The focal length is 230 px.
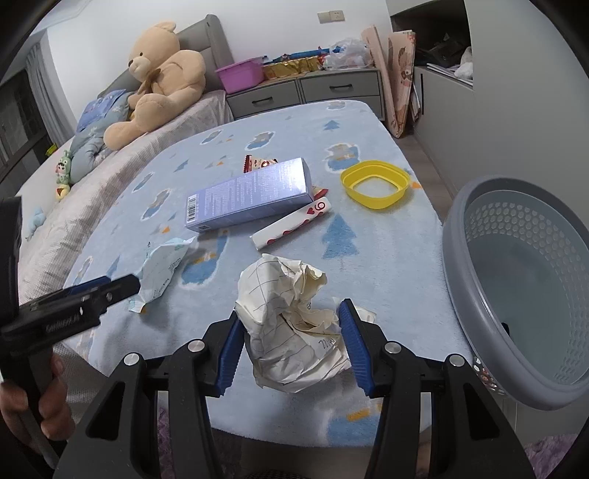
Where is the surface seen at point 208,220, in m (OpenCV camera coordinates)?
(-0.094, -0.029, 0.233)

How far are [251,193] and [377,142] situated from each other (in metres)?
0.230

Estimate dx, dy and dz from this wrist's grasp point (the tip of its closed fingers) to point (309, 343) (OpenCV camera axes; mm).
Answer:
(6, 11, -24)

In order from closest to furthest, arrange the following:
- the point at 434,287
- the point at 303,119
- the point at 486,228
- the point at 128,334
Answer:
the point at 434,287 → the point at 128,334 → the point at 486,228 → the point at 303,119

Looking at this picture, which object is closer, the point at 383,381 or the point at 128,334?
the point at 383,381

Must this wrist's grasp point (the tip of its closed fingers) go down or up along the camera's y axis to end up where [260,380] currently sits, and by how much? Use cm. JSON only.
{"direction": "down", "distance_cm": 3.3}

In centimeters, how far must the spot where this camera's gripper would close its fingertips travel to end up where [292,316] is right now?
1.6

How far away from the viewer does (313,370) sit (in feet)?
0.338

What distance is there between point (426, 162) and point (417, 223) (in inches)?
41.83

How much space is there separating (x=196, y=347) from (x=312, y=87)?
1373 mm

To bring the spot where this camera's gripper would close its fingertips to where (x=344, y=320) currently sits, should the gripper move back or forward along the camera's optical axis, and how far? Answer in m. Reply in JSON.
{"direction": "back", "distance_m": 0.026}

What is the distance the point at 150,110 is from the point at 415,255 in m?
1.091

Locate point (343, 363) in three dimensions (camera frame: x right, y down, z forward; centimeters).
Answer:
(2.6, 6.3, 11.0)

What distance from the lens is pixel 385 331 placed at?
5.64 inches

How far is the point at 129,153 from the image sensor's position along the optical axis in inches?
25.11

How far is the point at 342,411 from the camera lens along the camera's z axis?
115 millimetres

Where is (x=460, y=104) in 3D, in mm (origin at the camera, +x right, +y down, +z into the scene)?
(605, -520, 531)

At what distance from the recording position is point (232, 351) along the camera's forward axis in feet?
0.273

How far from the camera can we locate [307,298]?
125mm

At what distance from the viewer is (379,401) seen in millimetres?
112

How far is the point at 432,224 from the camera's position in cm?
19.2

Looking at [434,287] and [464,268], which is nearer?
[464,268]

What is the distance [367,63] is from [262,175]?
1.277 metres

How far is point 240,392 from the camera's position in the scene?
0.447ft

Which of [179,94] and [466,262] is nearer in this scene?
[466,262]

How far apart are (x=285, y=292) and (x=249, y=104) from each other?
1405mm

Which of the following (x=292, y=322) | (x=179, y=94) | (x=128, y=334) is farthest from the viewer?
(x=179, y=94)
